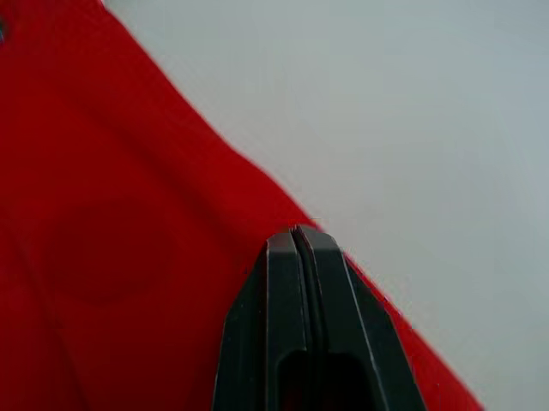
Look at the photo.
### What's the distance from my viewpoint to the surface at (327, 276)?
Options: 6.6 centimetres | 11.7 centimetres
6.6 centimetres

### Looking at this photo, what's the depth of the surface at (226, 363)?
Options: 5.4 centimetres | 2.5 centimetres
5.4 centimetres

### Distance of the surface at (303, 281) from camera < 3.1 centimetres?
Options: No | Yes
No

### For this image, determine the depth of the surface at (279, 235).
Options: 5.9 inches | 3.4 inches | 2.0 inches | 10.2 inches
3.4 inches

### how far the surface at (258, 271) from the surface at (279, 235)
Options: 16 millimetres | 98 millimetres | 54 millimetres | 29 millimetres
16 millimetres

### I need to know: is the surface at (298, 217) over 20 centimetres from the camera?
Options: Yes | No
No

